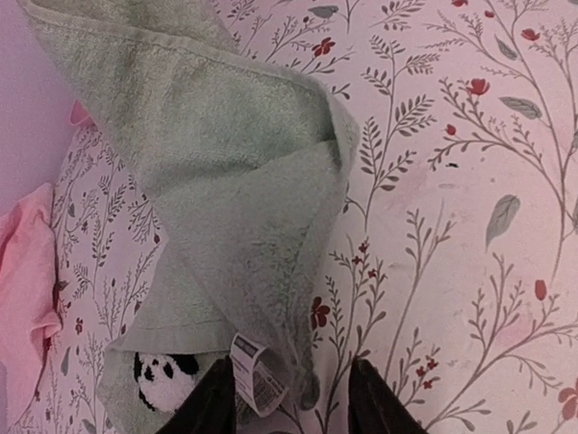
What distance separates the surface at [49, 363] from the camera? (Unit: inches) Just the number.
10.4
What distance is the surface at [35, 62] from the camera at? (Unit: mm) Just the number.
392
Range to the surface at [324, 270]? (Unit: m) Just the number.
0.154
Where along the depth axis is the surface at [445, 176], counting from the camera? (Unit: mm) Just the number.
139
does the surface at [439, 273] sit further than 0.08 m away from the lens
yes
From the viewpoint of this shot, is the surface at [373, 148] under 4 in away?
no
